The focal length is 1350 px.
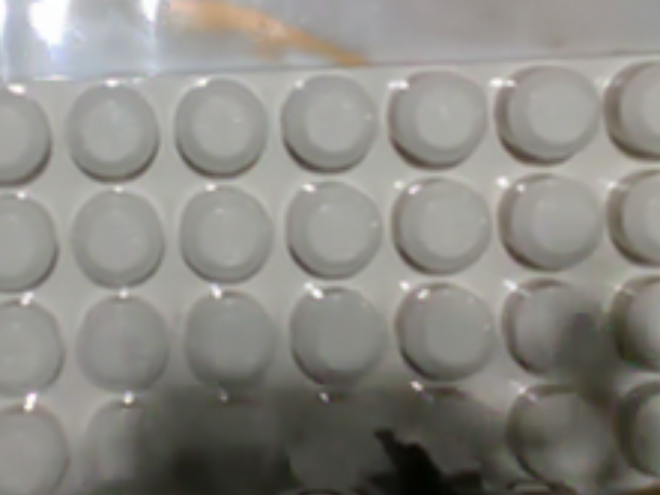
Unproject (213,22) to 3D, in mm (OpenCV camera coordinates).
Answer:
(-36, -71, 424)

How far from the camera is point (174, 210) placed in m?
0.403

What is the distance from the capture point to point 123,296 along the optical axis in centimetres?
40.5

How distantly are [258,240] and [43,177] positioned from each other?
6.7 centimetres

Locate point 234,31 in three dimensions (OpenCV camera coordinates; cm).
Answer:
(-3.0, -6.9, 42.5)

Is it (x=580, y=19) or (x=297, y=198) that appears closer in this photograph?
(x=297, y=198)

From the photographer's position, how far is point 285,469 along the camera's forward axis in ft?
1.336

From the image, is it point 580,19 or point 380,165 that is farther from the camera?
point 580,19

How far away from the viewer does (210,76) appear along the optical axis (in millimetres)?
403

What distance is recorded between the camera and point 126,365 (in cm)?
39.8

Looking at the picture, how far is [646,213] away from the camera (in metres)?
0.406

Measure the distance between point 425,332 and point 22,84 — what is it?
140 mm

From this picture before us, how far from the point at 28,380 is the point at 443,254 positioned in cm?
12.7

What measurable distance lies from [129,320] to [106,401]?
0.027m

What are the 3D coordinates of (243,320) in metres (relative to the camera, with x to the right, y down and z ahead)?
(-0.025, 0.022, 0.401)

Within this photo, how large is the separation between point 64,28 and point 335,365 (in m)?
0.135

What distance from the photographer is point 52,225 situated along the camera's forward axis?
0.397 metres

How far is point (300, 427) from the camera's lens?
408 millimetres

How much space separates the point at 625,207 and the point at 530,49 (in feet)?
0.205

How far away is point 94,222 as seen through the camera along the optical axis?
15.33 inches
